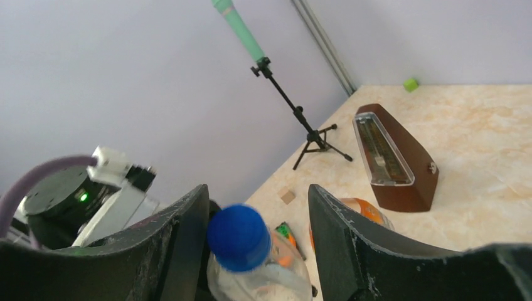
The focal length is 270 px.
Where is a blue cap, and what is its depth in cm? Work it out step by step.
Position in the image: (239, 239)
Edges: (222, 210), (256, 267)
Apparent size = sqrt((256 - 222)**2 + (267 - 210)**2) = 66 px
Real size ~ 3.1 cm
Depth = focal length * real size / apparent size = 270 * 3.1 / 66 = 12.7 cm
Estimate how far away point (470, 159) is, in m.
0.484
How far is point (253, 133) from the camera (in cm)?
87.9
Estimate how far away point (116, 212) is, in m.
0.149
